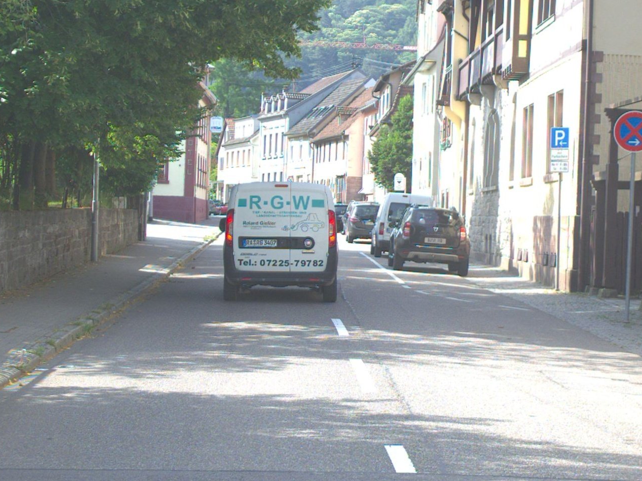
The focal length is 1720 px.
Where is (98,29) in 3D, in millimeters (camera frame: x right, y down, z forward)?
(-3016, -2839, 23313)

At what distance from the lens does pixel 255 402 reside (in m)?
12.8

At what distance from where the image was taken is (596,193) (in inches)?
1316

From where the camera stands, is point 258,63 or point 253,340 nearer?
point 253,340

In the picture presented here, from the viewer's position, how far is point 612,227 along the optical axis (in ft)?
106

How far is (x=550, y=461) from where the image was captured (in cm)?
1024

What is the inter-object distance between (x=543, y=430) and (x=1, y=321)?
8.19 m

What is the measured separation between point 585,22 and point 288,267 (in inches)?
479

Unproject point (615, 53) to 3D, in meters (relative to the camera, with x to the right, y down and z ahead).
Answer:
(5.71, -3.60, 33.37)

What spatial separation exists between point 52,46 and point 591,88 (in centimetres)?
1327

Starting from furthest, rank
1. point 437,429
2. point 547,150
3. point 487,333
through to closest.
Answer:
point 547,150, point 487,333, point 437,429

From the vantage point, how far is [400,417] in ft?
39.4

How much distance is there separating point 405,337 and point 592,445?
27.1 feet

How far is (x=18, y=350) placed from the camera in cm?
1569

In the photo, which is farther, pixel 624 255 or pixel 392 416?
pixel 624 255

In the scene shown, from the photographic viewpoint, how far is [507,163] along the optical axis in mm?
50939

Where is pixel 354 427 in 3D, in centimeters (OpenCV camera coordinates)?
(22, 123, 1136)

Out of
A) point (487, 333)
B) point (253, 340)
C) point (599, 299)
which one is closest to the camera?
point (253, 340)

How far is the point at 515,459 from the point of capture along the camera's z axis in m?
10.3

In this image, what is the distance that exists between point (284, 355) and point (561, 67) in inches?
879

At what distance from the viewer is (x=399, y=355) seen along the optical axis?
1686 cm

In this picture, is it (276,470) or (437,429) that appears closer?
(276,470)

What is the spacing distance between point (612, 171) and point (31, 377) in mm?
20916
